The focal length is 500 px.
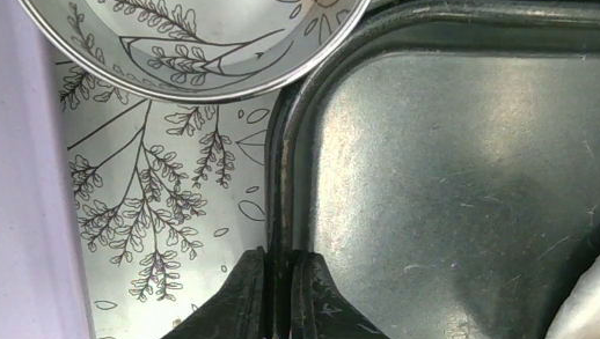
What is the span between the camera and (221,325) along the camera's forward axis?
84 millimetres

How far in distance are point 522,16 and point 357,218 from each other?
69 millimetres

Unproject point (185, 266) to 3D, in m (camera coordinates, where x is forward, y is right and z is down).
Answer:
(0.149, -0.035, 0.030)

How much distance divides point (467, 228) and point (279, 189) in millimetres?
67

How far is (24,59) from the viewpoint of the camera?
0.120 meters

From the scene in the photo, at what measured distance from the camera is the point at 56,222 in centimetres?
13.5

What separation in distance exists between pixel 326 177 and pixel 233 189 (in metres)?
0.027

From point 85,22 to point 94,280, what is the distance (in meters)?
0.073

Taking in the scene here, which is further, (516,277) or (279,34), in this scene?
(516,277)

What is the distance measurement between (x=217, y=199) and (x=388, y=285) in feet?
0.208

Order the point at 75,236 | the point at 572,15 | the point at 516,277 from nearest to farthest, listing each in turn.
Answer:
the point at 572,15 < the point at 75,236 < the point at 516,277

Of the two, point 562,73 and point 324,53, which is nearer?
point 324,53

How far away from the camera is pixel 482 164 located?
0.152m

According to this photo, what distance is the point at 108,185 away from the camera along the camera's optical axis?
13.6 cm

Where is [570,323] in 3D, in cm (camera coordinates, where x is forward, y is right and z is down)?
(17.3, 9.6, 5.5)

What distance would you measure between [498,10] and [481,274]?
90 mm

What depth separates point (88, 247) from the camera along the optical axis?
14.1 cm

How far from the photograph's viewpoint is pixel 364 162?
14.5 cm

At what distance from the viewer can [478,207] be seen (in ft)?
0.516

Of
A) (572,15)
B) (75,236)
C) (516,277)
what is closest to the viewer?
(572,15)

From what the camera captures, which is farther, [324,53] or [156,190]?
[156,190]

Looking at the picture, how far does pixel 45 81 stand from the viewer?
0.404 ft

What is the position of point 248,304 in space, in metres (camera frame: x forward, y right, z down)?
(0.095, -0.010, 0.026)
